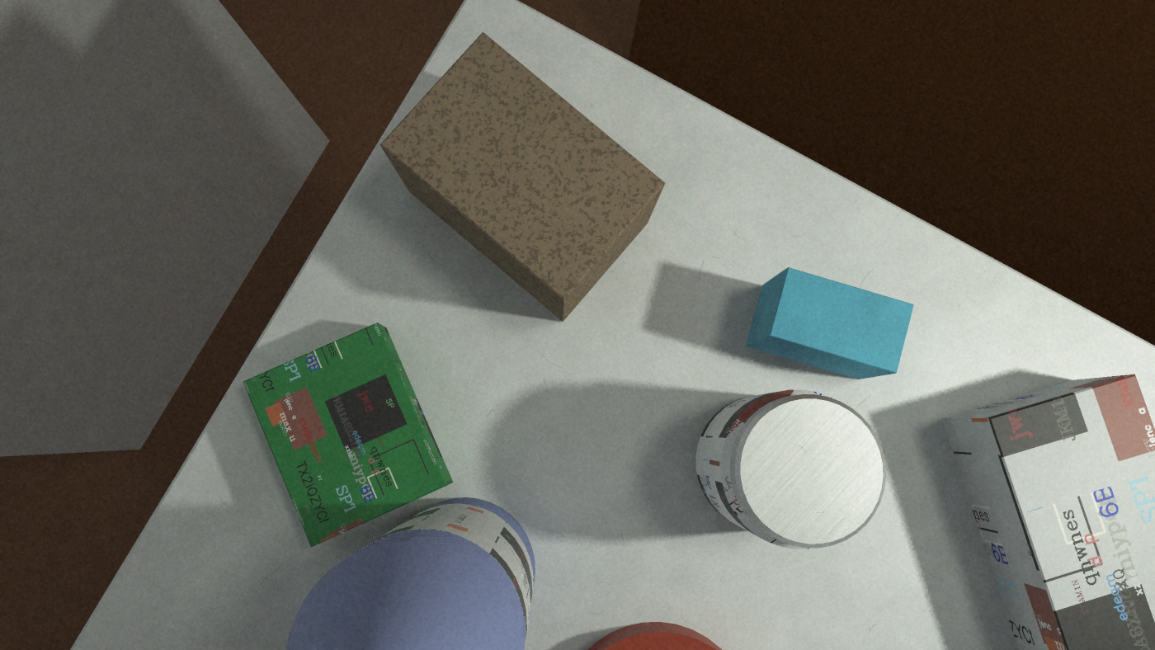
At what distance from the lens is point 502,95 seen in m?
0.41

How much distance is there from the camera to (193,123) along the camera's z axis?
986mm

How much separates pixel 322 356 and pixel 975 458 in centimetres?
34.0

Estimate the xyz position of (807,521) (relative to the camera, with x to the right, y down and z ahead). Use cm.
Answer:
(9.8, 8.4, 38.1)

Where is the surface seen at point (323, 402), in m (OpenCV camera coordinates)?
(-0.129, 0.039, 0.453)

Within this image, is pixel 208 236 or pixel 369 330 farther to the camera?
pixel 208 236

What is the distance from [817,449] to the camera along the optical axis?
15.13 inches

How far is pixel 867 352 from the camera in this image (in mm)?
432

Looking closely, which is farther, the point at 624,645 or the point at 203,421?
the point at 203,421

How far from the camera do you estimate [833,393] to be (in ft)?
1.59

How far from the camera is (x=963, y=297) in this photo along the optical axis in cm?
49.4

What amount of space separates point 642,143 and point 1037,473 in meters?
0.26

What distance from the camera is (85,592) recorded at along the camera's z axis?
1.27 metres

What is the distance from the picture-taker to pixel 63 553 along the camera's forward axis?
127.9 centimetres

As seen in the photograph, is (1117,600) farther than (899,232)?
No

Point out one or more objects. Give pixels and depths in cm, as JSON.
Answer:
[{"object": "block", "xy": [830, 325], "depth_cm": 43.4}]

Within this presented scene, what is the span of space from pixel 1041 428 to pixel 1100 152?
2.148 ft

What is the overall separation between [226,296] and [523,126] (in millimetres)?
1016
